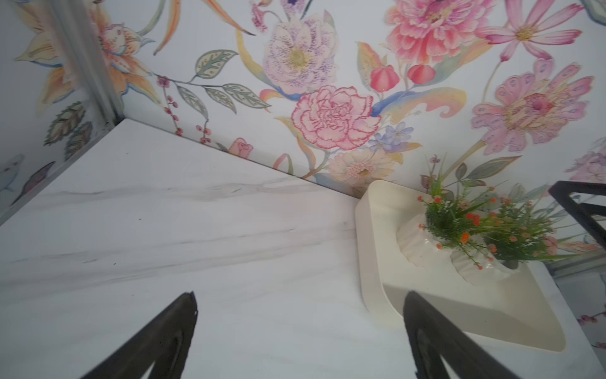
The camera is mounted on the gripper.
how far left-right is the white flower pot at column 417, row 243 relative to the hand
[inches] Round it.
right by 9
How deep is the white flower pot at column 417, row 243 relative to the fingertips, in the gripper's pointing direction, in inches? Round it. Number only.
10
